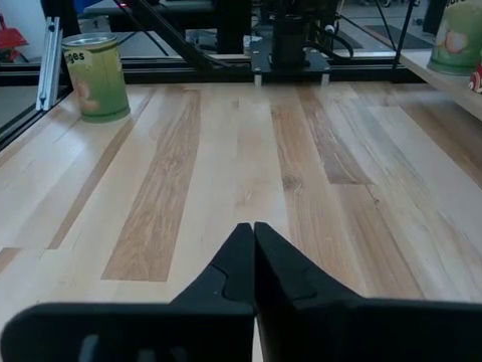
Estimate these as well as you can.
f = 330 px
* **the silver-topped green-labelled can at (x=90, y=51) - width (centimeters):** 6.1
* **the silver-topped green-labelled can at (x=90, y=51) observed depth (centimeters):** 38.4
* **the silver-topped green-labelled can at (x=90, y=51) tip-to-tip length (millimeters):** 109
